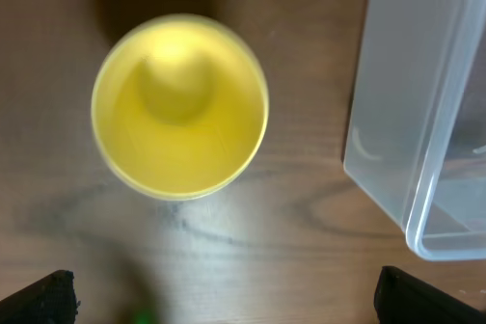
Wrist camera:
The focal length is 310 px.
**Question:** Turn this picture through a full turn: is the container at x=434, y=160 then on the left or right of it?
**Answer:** right

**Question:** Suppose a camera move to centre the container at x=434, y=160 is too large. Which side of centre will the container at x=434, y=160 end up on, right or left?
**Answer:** left

